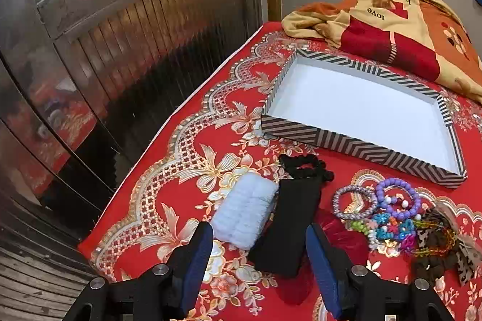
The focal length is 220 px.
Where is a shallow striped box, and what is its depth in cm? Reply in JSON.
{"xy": [359, 149], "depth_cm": 27.0}
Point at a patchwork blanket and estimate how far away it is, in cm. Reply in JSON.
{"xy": [406, 26], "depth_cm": 41.1}
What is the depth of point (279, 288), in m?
0.21
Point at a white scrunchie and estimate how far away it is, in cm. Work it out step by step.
Position in the image: (243, 214)
Edges: (227, 242), (262, 177)
Size in pixels = √((262 − 227)² + (242 − 177)²) = 74 px
Real size ≈ 7.9 cm
Depth = focal length × real size / size in pixels = 220 × 7.9 / 74 = 23.5 cm
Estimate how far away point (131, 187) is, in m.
0.28
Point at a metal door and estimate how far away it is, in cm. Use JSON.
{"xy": [99, 48], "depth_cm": 24.8}
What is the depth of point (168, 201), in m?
0.27
